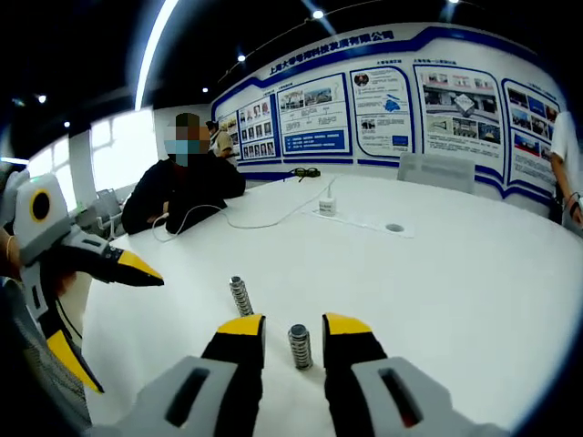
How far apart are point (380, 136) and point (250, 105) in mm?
2382

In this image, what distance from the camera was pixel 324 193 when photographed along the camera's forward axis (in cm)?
67.4

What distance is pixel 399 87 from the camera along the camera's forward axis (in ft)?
4.52

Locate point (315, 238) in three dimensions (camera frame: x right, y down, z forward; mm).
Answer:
(40, 25, 369)

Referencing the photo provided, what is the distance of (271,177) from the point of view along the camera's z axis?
128.30 inches

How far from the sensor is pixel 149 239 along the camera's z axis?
1.433 ft

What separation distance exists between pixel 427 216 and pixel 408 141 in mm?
1670

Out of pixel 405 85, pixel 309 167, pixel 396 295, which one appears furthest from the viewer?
pixel 309 167

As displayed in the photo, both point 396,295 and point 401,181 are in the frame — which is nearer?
point 396,295

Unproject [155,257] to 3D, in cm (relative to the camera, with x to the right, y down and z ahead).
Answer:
(-31.1, 7.1, 34.0)

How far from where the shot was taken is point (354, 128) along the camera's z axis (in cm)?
195.1

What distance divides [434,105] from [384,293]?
80.40 inches

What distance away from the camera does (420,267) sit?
240 millimetres

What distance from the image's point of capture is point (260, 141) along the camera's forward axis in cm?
311.1

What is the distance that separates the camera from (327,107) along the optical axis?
205.5 centimetres

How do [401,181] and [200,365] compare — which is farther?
[401,181]

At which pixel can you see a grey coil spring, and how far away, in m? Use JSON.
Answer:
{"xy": [300, 346], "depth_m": 0.118}

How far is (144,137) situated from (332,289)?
4898 millimetres
